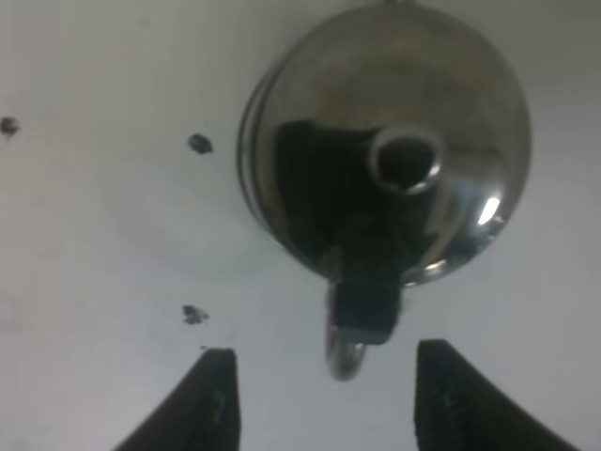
**Question:** Quick one: depth of the surface at column 253, row 219 (centimeters)?
**Answer:** around 24.0cm

**Question:** The surface at column 377, row 229 and the surface at column 152, row 163: which one is nearer to the camera?
**Answer:** the surface at column 377, row 229

**Question:** If I drew a straight line from the surface at column 152, row 163 to the surface at column 253, row 219, how long would it be (centimeters)?
**Answer:** around 4.8cm

**Question:** Between the surface at column 347, row 287 and the surface at column 377, row 229, how far is it (centimeters)?
**Answer:** around 1.7cm

**Question:** Determine whether the surface at column 53, row 352 or the surface at column 347, row 287 is closer to the camera.
**Answer:** the surface at column 347, row 287

**Question:** Is the surface at column 57, row 168 nearer to the point the photo was taken from than the surface at column 494, row 154? (yes/no)
**Answer:** no

**Question:** Judging from the image, how far is the surface at column 57, row 168 from the surface at column 494, row 154 (centimeters)?
**Answer:** around 17.6cm

